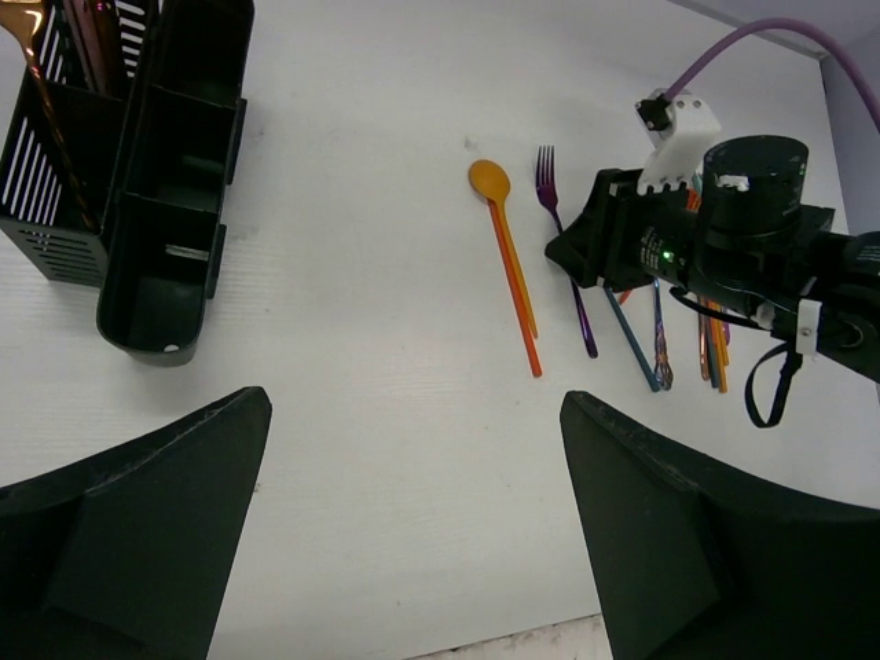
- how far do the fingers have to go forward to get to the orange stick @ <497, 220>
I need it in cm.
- 32.2 centimetres or so.
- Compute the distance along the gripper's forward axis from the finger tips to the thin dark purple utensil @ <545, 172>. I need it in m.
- That'd be 0.386 metres.
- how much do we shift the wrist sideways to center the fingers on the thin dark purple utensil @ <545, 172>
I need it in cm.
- Around 11.4 centimetres to the right.
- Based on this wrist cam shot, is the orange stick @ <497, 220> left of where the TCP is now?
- no
